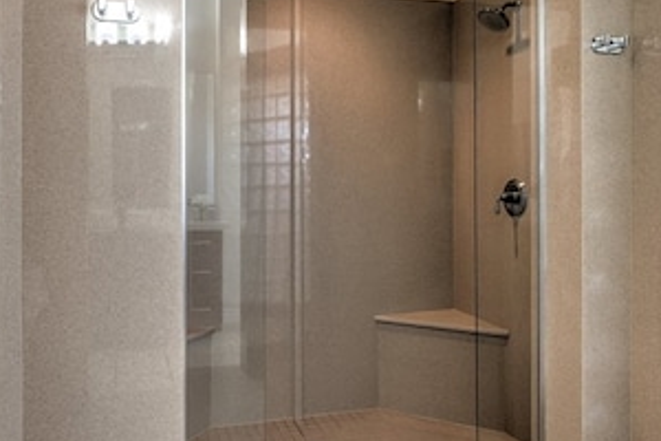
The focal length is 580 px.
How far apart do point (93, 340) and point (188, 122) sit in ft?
2.25

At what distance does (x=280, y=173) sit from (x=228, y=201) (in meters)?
0.82

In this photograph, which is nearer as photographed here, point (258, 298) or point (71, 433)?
point (71, 433)

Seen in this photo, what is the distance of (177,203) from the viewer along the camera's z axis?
1.48 m

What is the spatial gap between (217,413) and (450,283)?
5.66 ft

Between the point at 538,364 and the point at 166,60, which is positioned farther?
the point at 538,364

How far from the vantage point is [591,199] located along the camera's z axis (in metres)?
1.96

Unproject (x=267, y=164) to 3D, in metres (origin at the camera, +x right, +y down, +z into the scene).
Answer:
(-0.29, -0.24, 2.52)

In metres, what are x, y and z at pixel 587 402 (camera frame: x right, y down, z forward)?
(0.82, 0.59, 1.95)

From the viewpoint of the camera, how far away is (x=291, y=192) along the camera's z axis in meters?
2.73

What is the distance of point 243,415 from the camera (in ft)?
6.12

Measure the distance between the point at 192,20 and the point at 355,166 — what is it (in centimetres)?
143

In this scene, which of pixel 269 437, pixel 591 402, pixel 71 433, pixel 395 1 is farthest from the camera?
pixel 395 1

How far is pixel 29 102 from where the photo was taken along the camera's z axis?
1358 millimetres

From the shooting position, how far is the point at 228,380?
5.98 feet

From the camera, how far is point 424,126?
10.2 feet

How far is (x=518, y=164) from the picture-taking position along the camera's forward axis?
2.24 metres

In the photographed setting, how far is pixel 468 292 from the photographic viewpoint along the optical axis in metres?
3.08

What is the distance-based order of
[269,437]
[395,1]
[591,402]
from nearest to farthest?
[591,402], [269,437], [395,1]

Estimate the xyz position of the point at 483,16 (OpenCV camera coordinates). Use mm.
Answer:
(606, -826, 2441)

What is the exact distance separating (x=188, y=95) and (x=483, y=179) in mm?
1380

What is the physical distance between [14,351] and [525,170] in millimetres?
1775

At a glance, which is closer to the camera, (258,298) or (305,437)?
(258,298)
